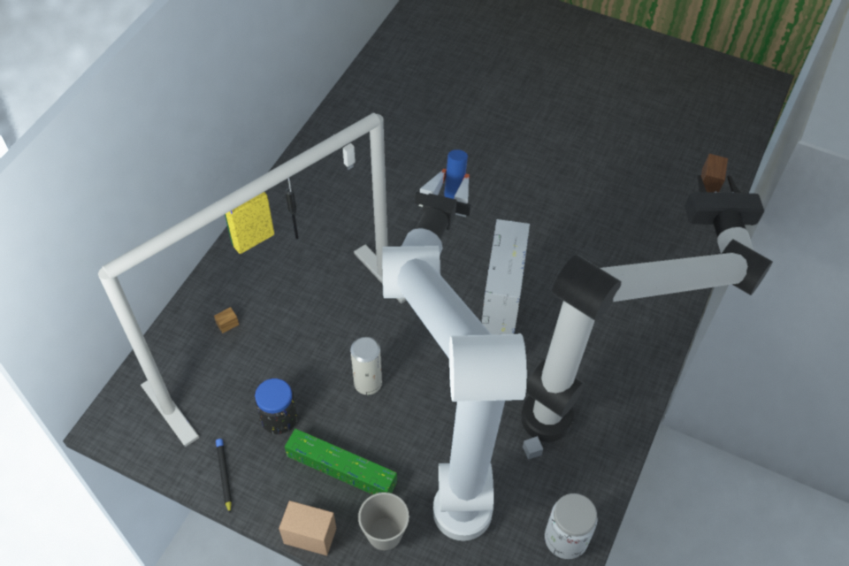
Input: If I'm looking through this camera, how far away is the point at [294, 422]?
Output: 5.9 ft
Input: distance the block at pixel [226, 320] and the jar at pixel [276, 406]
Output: 0.9 ft
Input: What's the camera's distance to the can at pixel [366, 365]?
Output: 5.7 ft
